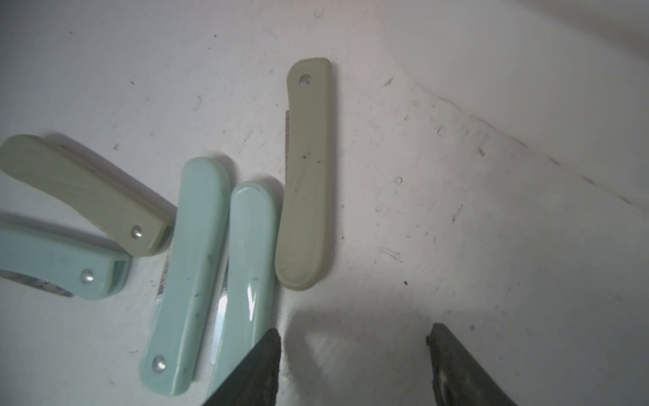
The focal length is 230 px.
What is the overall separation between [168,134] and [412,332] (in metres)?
0.151

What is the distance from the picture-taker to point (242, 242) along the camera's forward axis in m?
0.101

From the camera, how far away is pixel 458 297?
97mm

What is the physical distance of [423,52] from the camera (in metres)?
0.114

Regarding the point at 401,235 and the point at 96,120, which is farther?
the point at 96,120

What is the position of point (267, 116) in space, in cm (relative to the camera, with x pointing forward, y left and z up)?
(11.7, 3.3, 4.4)

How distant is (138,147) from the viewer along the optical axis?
0.398ft

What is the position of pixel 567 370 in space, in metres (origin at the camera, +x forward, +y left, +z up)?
(0.090, -0.094, -0.060)

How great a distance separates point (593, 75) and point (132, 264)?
23.4 centimetres

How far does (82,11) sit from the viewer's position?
5.43 inches

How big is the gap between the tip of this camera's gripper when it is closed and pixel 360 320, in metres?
0.010

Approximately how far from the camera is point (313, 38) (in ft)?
0.398

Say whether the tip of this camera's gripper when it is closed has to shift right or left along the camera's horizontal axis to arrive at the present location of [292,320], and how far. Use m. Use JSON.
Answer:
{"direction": "left", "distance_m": 0.023}

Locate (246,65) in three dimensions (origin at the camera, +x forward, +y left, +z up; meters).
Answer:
(0.122, 0.046, 0.072)

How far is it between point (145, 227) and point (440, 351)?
0.136 metres

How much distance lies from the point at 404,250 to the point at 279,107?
3.56 inches

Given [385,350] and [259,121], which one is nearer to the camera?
[385,350]

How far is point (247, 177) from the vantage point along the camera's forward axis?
0.373 ft

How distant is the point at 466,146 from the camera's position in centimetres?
10.6

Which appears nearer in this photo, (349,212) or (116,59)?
(349,212)

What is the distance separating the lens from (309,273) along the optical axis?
9.7cm

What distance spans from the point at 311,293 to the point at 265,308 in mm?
20

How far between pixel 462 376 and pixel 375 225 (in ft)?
0.188

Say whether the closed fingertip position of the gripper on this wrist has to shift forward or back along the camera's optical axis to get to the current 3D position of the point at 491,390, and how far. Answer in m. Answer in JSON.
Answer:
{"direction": "back", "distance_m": 0.034}

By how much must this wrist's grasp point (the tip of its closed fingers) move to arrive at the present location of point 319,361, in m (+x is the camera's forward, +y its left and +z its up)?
(0.004, 0.010, -0.011)
